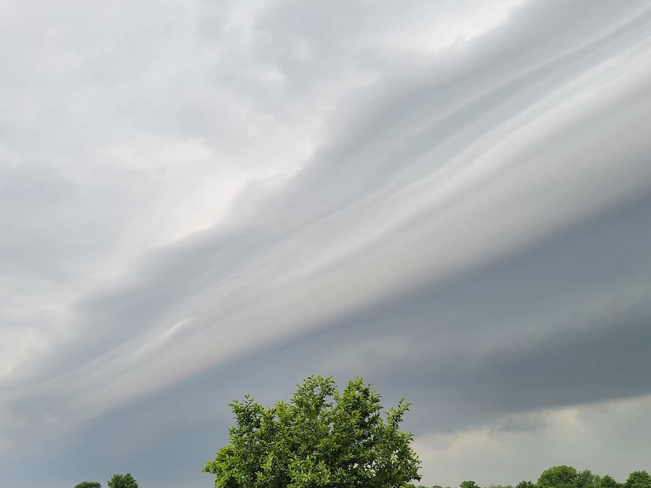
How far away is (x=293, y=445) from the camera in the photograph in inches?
1098

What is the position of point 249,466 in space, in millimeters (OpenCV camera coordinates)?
(-3703, 11115, 27221)

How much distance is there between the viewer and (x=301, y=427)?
28.2 meters

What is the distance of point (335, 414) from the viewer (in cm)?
2820

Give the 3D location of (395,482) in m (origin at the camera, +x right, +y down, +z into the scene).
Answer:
(3.44, 11.90, 27.14)

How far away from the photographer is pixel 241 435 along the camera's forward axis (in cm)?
2828

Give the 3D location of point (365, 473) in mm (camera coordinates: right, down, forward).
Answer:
(1907, 11088, 26233)

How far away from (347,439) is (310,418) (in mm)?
2307

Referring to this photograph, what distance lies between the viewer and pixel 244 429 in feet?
93.3

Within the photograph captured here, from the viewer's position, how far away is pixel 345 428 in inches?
1090

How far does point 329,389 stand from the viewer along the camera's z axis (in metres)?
29.1

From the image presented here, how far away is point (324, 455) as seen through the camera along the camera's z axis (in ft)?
87.5

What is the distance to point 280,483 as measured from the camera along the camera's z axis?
2672cm
